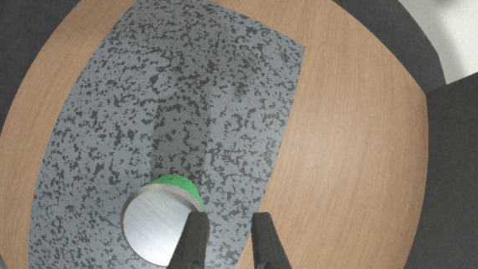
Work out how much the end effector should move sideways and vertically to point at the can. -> 47 millimeters to the left, 6 millimeters down.
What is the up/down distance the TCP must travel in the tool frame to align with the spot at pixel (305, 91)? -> 30 millimeters up.
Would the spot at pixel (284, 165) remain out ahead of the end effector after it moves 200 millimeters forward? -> No.
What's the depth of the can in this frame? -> 111 millimeters.
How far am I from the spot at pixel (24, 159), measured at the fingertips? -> 342 millimeters.
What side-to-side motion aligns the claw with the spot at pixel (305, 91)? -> 129 millimeters to the right.
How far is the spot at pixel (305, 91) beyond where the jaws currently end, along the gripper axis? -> 232 millimeters.
